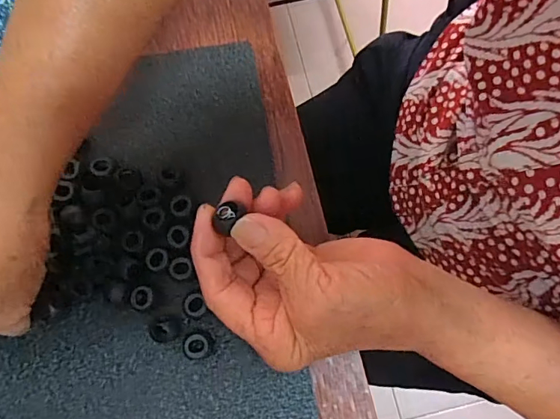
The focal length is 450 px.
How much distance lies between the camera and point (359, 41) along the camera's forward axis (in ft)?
2.716

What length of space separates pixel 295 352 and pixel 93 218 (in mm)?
152

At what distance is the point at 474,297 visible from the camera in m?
0.244

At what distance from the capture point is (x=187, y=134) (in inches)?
12.02

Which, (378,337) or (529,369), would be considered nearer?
(378,337)

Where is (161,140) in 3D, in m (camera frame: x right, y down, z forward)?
(-0.079, -0.046, 0.301)

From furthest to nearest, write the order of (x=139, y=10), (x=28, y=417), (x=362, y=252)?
(x=28, y=417), (x=362, y=252), (x=139, y=10)

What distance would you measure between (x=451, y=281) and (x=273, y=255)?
0.100 m

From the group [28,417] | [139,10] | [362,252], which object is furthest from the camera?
[28,417]

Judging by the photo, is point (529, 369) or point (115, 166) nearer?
point (529, 369)

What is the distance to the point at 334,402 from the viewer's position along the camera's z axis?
0.276 metres

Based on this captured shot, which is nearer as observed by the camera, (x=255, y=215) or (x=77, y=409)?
(x=255, y=215)

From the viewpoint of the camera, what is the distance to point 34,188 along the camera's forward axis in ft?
0.631

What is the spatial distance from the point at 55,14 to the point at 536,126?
252mm

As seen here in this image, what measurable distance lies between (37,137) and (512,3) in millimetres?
246

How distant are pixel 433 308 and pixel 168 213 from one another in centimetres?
16.3

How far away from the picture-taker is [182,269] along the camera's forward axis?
0.896ft

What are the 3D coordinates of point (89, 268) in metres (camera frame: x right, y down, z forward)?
(-0.116, 0.036, 0.273)

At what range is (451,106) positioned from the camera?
0.328m

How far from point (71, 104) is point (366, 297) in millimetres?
155

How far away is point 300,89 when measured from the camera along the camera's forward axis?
910mm

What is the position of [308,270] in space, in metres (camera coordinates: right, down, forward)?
(0.013, 0.028, 0.210)

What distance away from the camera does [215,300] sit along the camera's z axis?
0.220m
